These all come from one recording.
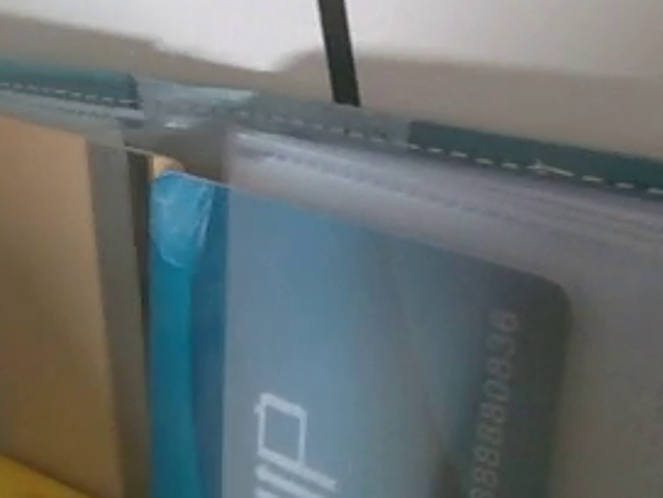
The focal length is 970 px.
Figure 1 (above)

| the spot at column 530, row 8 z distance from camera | 9.2 cm |
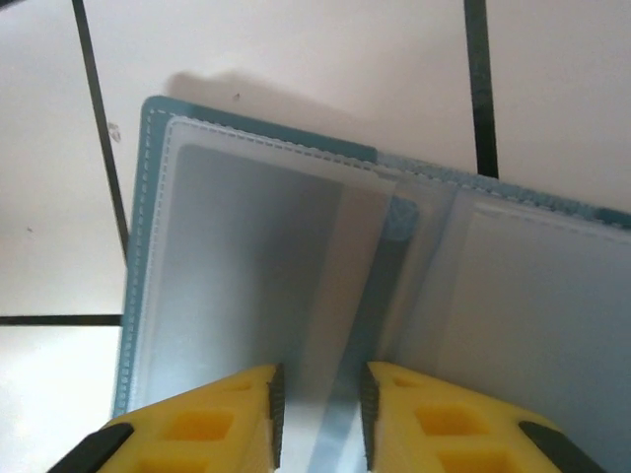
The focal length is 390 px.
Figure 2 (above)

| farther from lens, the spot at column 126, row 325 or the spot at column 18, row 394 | The spot at column 18, row 394 |
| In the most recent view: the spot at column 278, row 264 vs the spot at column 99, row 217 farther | The spot at column 99, row 217 |
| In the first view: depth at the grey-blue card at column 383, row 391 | 9.5 cm |
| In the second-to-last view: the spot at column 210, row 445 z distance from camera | 11.4 cm |
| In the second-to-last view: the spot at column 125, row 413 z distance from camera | 13.1 cm |
